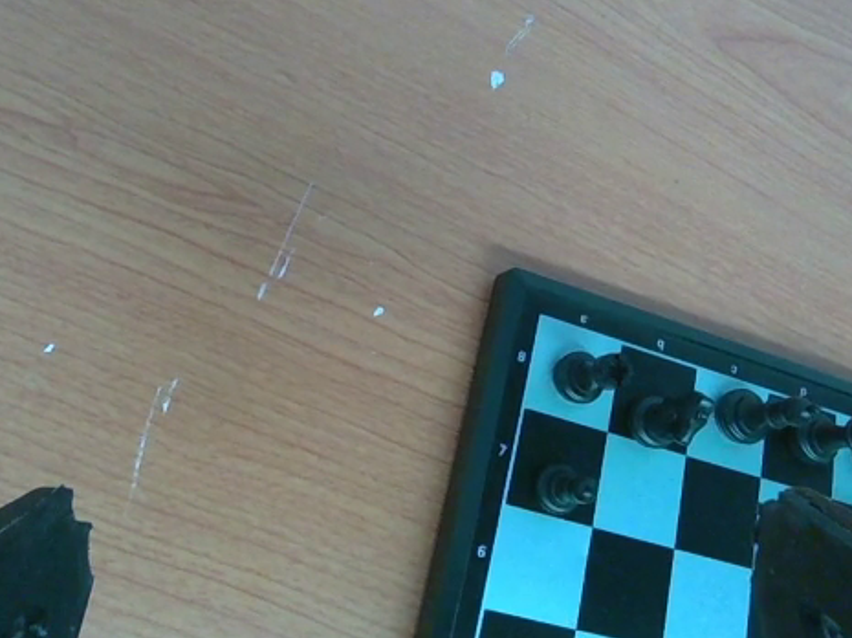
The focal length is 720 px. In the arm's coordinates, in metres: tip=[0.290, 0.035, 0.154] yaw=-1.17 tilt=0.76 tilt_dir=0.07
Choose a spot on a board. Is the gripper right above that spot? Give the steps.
Board: pixel (651, 488)
Where the gripper would land: (291, 504)
Gap right in the image ≈ 0.120 m
Gap up in the image ≈ 0.004 m
Image right, in the arm's axes = (cos(yaw), sin(yaw)) = (cos(-1.17), sin(-1.17)) = (0.390, -0.921)
Image up, in the arm's axes = (-sin(yaw), cos(yaw)) = (0.921, 0.390)
Move = gap right · image right + gap up · image up = 0.120 · (0.390, -0.921) + 0.004 · (0.921, 0.390) = (0.050, -0.109) m
Target = tip + move = (0.290, 0.035) + (0.050, -0.109) = (0.340, -0.074) m
Distance to move = √(0.050² + (-0.109)²) = 0.120 m
Lined up (within 0.02 m)? 0.120 ≥ 0.02, so no
